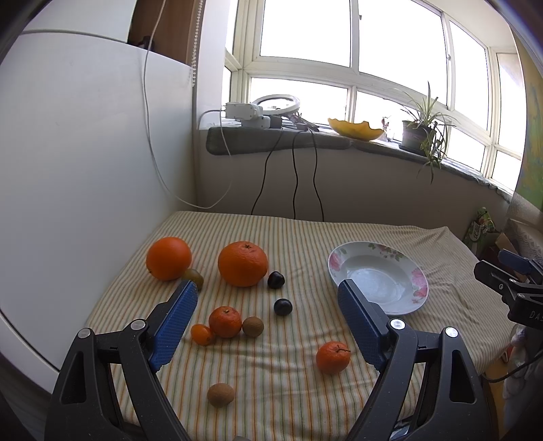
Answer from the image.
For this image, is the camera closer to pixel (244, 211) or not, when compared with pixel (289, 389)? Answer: No
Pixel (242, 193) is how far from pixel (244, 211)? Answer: About 6.0 cm, straight-line.
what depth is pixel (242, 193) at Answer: It's roughly 61.8 cm from the lens.
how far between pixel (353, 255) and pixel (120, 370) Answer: Roughly 39.5 cm.
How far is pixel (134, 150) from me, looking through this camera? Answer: That's 31.0 cm.
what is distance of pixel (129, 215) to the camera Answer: I'd say 32.4 cm.
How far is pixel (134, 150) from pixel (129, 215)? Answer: Around 12.2 cm.
